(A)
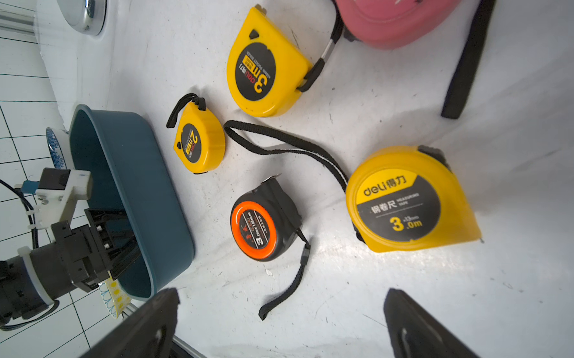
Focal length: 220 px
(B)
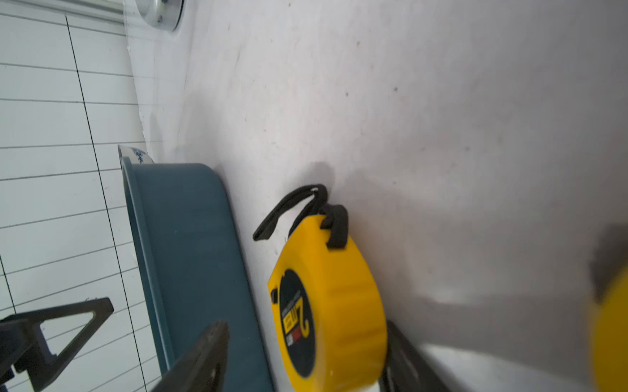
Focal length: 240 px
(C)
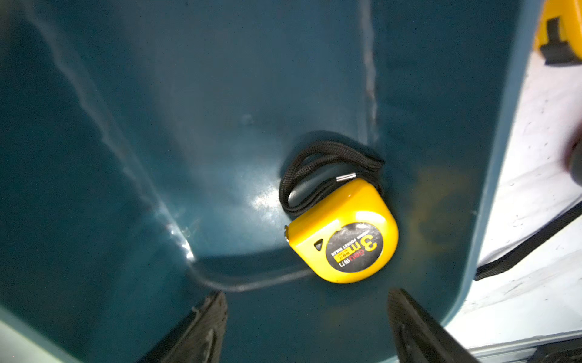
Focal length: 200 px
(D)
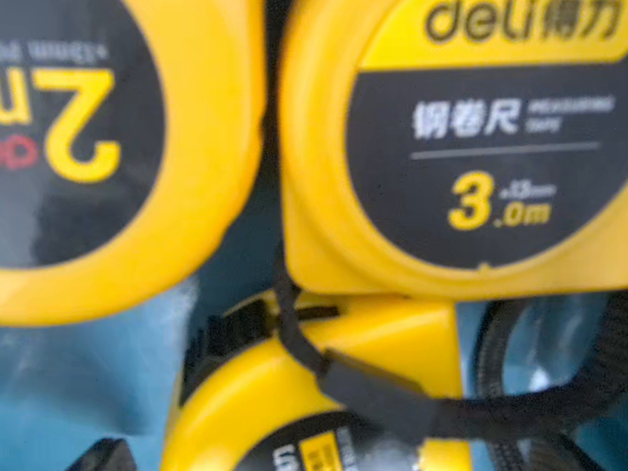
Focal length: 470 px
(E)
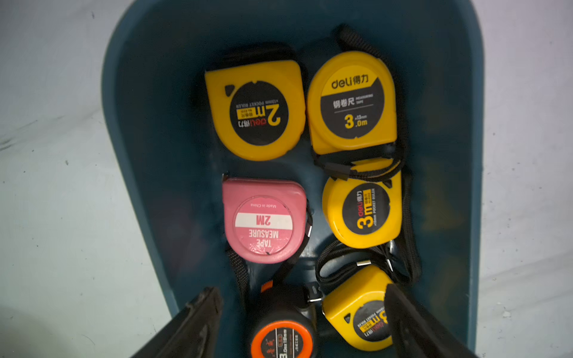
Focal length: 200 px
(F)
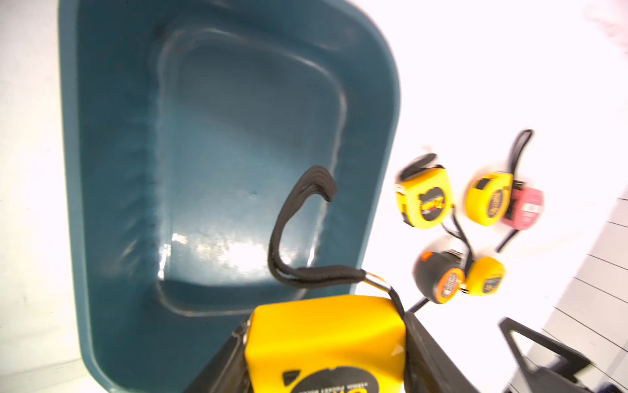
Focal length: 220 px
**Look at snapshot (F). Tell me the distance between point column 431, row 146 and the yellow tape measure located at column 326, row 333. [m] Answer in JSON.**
{"result_m": 0.226}

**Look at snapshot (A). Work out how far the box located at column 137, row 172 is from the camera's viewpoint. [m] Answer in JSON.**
{"result_m": 0.255}

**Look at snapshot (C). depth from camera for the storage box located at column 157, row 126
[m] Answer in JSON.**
{"result_m": 0.104}

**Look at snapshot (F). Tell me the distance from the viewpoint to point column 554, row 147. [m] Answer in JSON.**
{"result_m": 0.319}

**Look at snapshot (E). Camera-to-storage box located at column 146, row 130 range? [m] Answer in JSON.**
{"result_m": 0.099}

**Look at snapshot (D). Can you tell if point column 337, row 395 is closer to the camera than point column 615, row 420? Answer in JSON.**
{"result": true}

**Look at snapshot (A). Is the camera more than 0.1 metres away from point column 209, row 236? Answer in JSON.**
{"result": true}

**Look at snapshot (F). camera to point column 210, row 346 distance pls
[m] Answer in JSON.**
{"result_m": 0.184}

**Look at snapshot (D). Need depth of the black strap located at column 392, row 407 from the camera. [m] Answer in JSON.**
{"result_m": 0.068}

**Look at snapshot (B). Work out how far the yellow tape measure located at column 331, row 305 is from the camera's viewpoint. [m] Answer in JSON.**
{"result_m": 0.078}

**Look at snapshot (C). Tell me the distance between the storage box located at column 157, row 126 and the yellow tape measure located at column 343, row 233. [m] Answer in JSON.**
{"result_m": 0.113}

